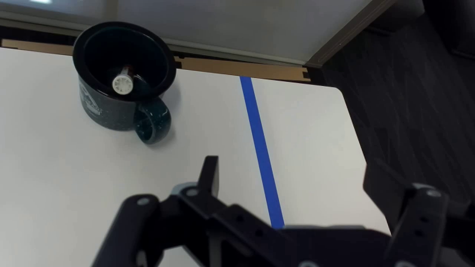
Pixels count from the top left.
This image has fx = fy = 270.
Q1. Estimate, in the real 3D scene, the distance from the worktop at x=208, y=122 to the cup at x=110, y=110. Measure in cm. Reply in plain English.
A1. About 15 cm.

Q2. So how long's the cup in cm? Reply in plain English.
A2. It's 13 cm long.

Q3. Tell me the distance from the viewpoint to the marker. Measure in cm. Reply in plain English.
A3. The camera is 27 cm from the marker.

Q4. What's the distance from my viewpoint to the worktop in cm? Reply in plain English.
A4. 42 cm.

